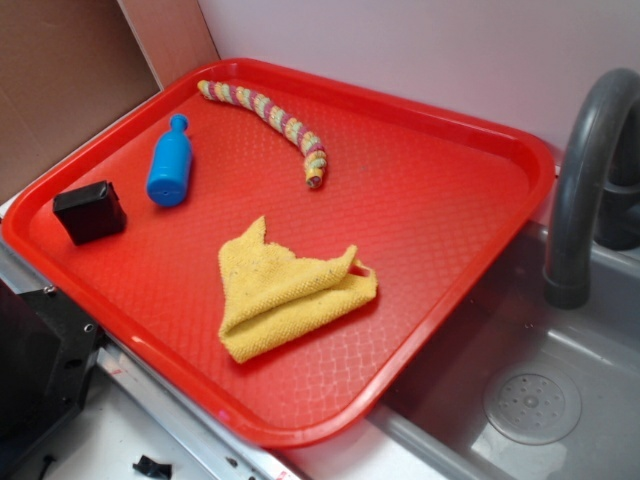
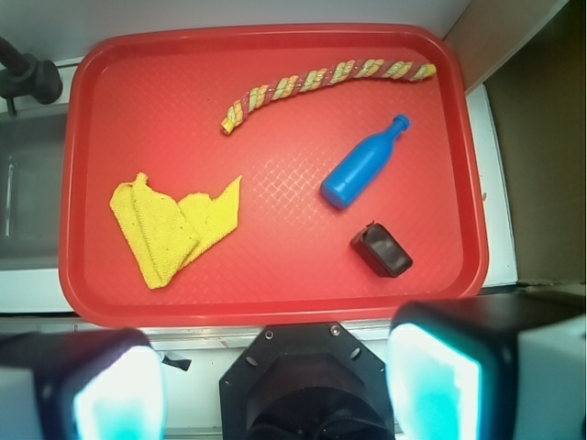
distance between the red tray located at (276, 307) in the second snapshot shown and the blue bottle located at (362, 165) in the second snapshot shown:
15.2 cm
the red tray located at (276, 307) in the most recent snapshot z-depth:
27.8 cm
